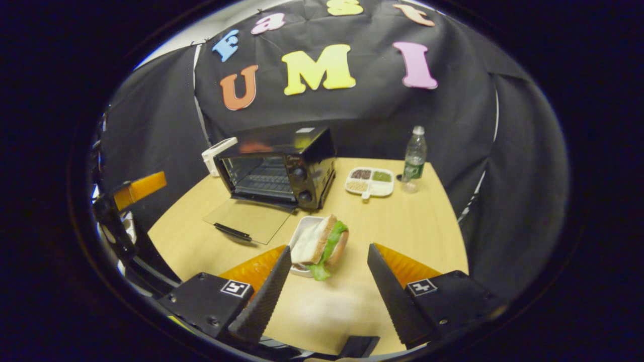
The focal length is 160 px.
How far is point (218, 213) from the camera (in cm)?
48.3
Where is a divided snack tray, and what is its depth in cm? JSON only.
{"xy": [360, 184], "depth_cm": 53.3}
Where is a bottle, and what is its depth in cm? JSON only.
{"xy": [416, 146], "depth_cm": 40.7}
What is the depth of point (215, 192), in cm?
63.7
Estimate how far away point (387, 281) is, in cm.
8.4
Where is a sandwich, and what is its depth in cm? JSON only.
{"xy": [318, 249], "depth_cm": 21.2}
